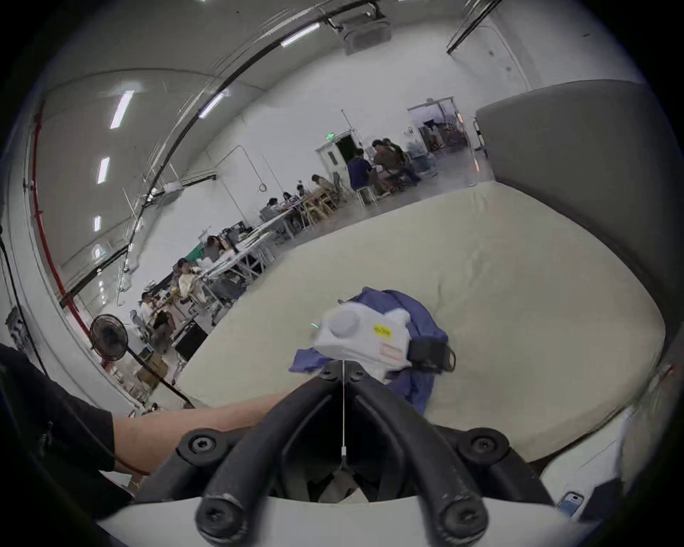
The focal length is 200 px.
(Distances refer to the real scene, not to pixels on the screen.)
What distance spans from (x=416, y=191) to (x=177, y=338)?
442.8cm

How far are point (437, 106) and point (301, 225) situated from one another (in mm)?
6003

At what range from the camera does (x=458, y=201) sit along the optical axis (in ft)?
3.377

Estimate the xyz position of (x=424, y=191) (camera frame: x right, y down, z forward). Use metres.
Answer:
(1.563, -1.558, 3.414)

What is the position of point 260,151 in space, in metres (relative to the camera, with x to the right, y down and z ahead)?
(-3.175, -4.759, 6.583)

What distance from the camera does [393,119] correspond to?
517.6 cm

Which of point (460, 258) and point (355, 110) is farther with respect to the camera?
point (355, 110)

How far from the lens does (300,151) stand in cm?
638.4

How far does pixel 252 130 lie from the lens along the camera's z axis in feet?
20.036

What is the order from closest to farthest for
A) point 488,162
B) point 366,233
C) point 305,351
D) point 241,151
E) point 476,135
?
point 305,351, point 366,233, point 488,162, point 476,135, point 241,151

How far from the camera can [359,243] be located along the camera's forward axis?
45.96 inches

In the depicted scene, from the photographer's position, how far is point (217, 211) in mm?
8486

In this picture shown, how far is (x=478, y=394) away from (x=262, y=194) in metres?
8.882

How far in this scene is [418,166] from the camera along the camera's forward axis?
198.03 inches

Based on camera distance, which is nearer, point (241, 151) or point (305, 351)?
point (305, 351)

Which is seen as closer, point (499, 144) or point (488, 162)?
point (499, 144)

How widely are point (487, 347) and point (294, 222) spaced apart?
569.0cm

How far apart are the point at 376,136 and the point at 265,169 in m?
4.370

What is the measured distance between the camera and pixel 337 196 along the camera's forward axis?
5.946 m

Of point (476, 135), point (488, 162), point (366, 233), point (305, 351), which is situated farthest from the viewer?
point (476, 135)

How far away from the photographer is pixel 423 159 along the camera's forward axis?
491.6 cm

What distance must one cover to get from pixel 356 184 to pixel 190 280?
11.396ft

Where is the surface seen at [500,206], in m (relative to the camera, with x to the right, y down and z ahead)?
(0.769, -0.325, 0.752)
